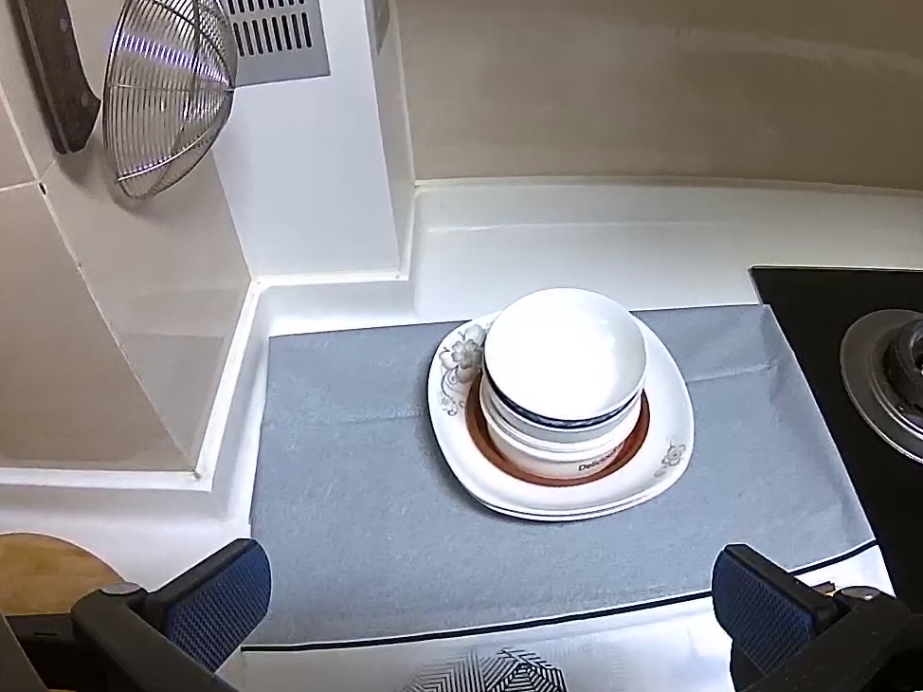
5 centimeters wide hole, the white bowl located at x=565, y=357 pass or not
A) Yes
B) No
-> B
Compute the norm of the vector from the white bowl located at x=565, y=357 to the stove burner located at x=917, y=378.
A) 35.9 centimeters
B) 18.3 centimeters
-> A
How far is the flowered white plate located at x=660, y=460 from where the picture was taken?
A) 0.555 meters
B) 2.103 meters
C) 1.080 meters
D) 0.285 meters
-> A
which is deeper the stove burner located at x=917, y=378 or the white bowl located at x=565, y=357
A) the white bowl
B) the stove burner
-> B
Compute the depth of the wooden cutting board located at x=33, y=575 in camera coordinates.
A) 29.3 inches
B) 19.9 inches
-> B
